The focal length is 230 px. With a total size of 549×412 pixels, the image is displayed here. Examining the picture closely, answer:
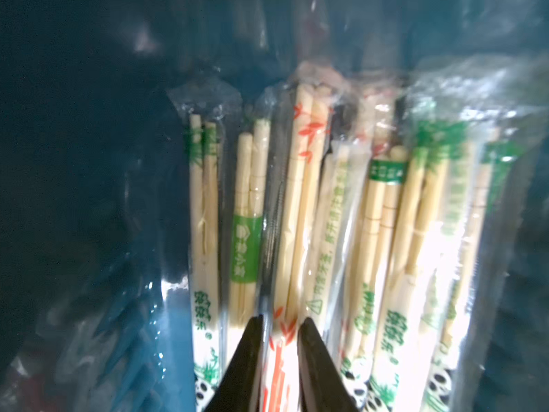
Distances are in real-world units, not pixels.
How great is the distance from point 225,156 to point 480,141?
0.07 meters

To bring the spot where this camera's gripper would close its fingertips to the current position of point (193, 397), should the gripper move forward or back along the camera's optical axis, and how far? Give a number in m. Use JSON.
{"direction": "forward", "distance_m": 0.019}

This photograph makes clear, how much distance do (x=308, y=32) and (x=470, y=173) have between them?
61 mm

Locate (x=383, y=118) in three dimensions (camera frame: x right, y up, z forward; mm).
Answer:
(33, 25, 69)

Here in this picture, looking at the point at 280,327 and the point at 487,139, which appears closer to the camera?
the point at 487,139

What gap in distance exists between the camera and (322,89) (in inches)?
2.84

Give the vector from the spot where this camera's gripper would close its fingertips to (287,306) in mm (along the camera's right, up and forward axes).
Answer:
(4, 13, -8)

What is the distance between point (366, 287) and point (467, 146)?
0.05 metres

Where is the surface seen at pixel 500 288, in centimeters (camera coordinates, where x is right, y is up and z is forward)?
(8.1, -2.8, 8.2)

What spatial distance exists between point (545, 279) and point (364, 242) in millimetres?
58

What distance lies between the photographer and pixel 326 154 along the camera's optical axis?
7.4cm

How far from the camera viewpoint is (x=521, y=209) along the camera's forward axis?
0.07 meters

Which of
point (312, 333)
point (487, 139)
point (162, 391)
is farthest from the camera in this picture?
point (162, 391)

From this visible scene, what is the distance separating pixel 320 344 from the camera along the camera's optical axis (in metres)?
0.08

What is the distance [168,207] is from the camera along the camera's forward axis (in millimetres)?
87

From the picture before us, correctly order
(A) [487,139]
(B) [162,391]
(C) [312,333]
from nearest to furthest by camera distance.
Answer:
(A) [487,139]
(C) [312,333]
(B) [162,391]

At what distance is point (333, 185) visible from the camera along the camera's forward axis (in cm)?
7.6

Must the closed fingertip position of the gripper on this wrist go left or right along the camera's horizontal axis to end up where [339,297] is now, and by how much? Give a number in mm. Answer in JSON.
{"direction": "right", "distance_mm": 24}

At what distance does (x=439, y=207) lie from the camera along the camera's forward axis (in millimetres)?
66

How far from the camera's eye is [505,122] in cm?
6.4

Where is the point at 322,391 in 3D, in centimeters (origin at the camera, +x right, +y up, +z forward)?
(1.2, -4.5, 6.1)

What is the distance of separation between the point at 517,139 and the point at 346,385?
0.330 ft

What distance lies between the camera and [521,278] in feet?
0.25

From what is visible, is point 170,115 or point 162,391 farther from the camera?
point 162,391

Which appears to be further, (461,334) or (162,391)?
(162,391)

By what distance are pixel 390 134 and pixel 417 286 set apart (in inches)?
1.82

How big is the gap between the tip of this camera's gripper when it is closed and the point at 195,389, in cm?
5.5
